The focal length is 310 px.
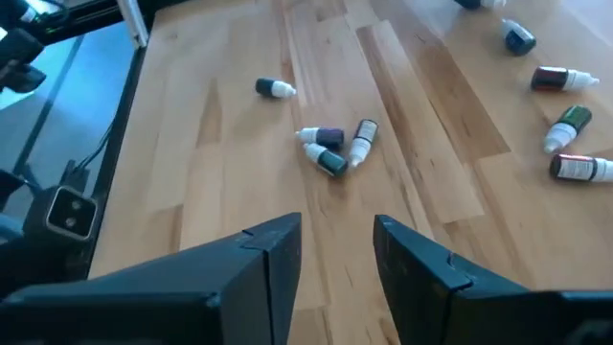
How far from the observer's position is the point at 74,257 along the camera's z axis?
29.9 cm

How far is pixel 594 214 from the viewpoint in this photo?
0.744 ft

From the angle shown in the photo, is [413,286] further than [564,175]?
No

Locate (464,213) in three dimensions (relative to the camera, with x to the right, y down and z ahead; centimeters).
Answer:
(12.1, 3.2, 24.8)

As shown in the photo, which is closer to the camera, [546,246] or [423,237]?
[423,237]

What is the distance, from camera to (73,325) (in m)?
0.036

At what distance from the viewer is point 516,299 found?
42mm

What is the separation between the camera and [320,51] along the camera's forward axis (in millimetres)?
395

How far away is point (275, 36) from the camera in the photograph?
43.2cm

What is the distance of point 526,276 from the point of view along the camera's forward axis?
215mm

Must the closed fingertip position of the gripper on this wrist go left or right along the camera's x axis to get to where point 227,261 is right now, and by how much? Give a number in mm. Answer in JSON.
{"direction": "left", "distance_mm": 27}

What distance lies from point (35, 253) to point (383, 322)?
0.329m

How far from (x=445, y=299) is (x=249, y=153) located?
288 millimetres

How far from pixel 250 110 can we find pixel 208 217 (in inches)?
5.33

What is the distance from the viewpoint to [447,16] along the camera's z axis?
37.7cm

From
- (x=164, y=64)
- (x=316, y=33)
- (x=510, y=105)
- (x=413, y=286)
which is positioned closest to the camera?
(x=413, y=286)

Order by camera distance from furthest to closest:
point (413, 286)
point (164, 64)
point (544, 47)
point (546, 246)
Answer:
point (164, 64) > point (544, 47) > point (546, 246) > point (413, 286)

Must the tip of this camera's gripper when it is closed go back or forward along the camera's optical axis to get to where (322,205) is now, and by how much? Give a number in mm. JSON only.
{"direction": "forward", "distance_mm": 169}

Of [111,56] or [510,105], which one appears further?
[111,56]

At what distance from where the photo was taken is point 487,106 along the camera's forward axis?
0.973 feet

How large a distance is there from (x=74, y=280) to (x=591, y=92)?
50.9 cm

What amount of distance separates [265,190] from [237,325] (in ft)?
0.852

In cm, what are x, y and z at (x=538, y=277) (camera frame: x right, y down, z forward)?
(15.6, 7.2, 21.3)

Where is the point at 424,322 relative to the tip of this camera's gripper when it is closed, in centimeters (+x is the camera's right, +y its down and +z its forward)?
(1.5, 1.5, -4.0)

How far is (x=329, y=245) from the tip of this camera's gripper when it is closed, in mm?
154

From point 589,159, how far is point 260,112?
0.993ft

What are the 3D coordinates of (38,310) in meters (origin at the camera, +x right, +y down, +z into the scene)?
(-0.031, 0.016, 0.035)
